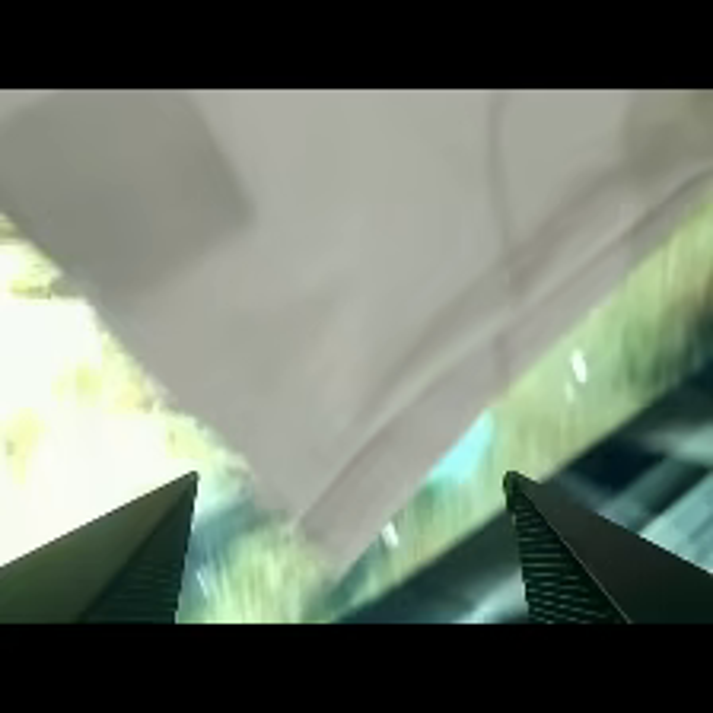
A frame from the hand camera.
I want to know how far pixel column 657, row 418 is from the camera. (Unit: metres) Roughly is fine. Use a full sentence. In camera coordinates, pixel column 657, row 418 has a depth of 0.40m.
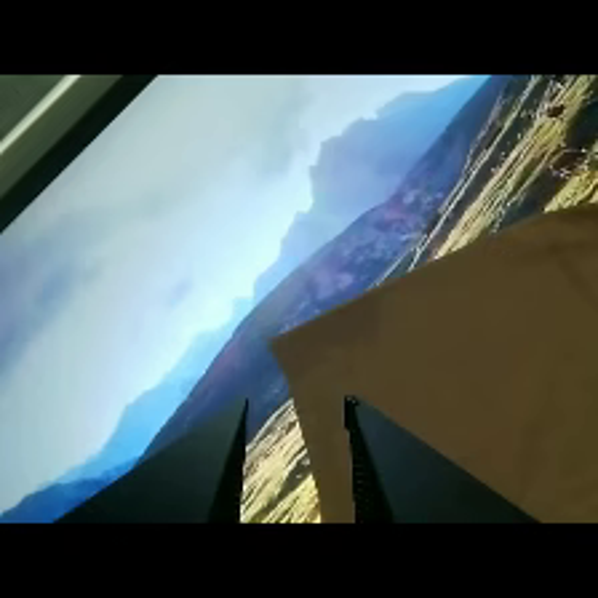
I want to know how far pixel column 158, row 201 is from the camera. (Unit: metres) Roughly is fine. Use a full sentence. In camera coordinates, pixel column 158, row 201 has a depth of 0.67m.
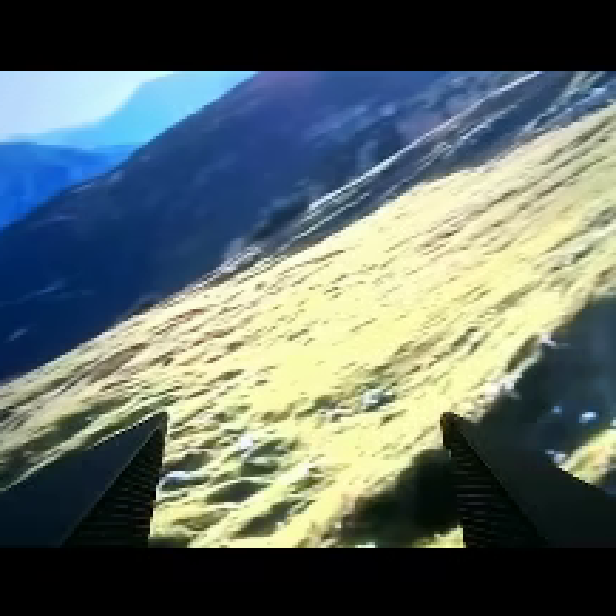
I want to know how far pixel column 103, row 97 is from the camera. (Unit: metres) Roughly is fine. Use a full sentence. In camera coordinates, pixel column 103, row 97 has a depth of 0.51m.
